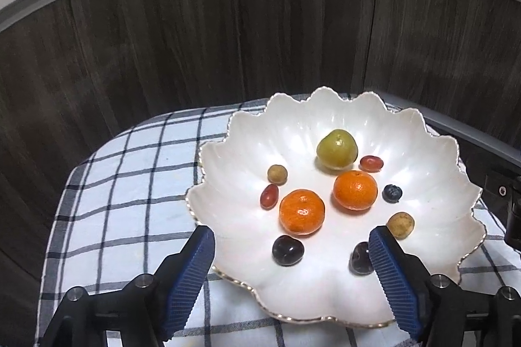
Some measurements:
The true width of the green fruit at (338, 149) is 2 inches.
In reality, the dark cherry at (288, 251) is 1 inch wide.
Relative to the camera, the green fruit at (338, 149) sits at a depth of 11 inches.
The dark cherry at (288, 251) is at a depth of 8 inches.
